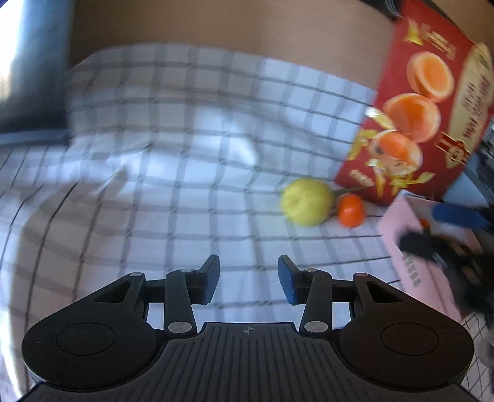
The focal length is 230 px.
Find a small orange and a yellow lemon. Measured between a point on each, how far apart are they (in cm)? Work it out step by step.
Small orange: pixel (351, 210), depth ≈ 27.8 cm
Yellow lemon: pixel (307, 203), depth ≈ 25.4 cm
Difference in the image plane ≈ 6.8 cm
Depth difference = 27.8 − 25.4 = 2.4 cm
Straight-line distance = √(difference in the image plane² + depth difference²) = √(6.8² + 2.4²) = 7.2 cm
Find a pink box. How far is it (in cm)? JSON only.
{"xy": [414, 272], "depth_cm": 22.9}
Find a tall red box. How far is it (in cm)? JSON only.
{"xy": [417, 108], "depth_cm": 23.6}
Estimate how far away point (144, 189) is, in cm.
25.9
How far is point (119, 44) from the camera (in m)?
0.223
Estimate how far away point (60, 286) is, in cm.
15.5
